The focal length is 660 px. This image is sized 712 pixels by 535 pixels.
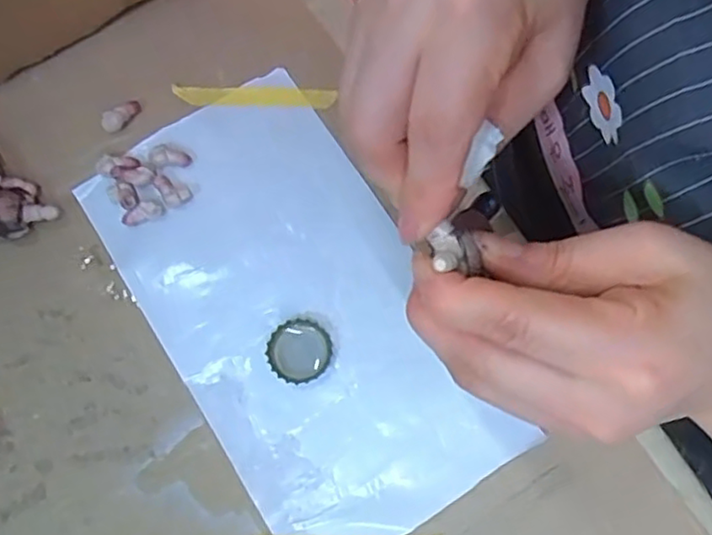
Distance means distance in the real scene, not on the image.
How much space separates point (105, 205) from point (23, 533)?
14.8 cm

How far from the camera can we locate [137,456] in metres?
0.287

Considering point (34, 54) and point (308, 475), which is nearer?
point (308, 475)

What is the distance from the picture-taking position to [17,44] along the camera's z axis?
0.320 metres

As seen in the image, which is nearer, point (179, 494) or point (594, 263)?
point (594, 263)

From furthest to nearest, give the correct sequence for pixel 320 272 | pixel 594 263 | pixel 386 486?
pixel 320 272 → pixel 386 486 → pixel 594 263

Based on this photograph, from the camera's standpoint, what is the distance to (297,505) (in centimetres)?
28.0

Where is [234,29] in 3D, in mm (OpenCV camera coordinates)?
(-64, -126, 349)

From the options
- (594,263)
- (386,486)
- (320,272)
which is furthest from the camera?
(320,272)

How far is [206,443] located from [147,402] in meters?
0.033

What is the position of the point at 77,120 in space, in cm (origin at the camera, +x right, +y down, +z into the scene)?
(-14.0, -7.4, 33.2)

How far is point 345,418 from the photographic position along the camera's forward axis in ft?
0.951

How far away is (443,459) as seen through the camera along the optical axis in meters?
0.283

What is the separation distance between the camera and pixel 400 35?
7.81 inches

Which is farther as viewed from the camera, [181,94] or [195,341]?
[181,94]

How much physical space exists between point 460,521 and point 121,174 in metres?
0.221

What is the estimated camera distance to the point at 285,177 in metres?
0.319

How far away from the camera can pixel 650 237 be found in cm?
21.4

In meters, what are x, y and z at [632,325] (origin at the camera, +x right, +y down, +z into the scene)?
(0.080, 0.017, 0.188)

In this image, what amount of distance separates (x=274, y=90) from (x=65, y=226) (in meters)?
0.122

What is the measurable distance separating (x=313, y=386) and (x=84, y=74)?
0.648 feet

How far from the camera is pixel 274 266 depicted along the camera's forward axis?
0.312 m
